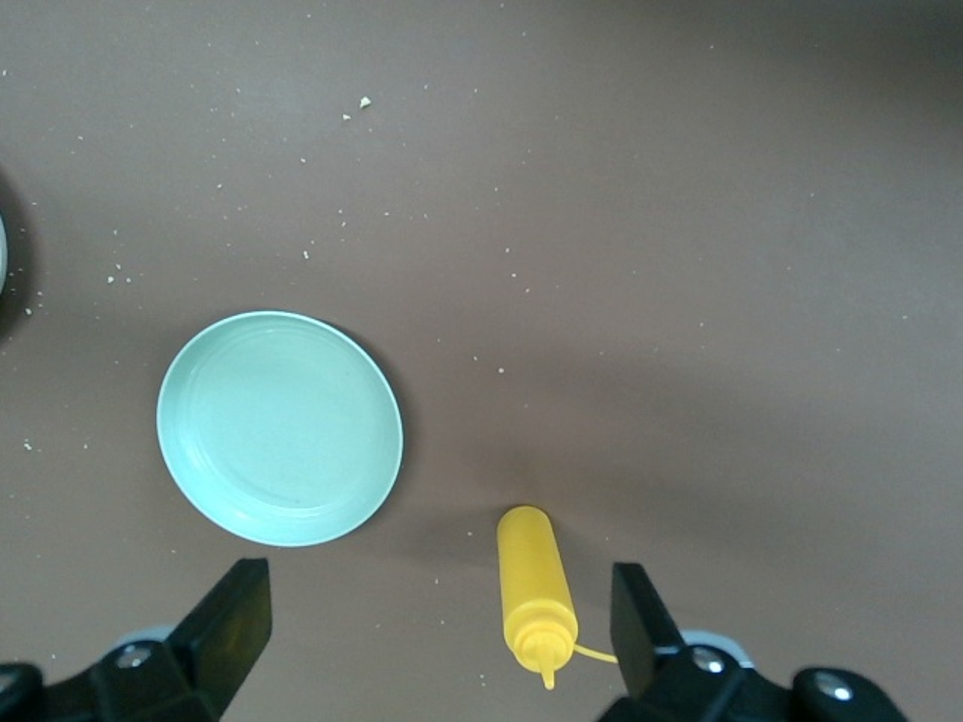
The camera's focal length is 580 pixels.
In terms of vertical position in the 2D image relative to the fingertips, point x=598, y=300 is further up.
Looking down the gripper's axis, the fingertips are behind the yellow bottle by 0.205 meters.
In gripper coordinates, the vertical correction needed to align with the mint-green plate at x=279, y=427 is 0.031 meters down.
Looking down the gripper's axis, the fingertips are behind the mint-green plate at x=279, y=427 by 0.322 meters.
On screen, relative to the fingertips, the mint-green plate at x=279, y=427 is higher.
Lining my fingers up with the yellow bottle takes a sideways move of 0.048 meters to the right.
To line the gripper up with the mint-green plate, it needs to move 0.159 meters to the left.
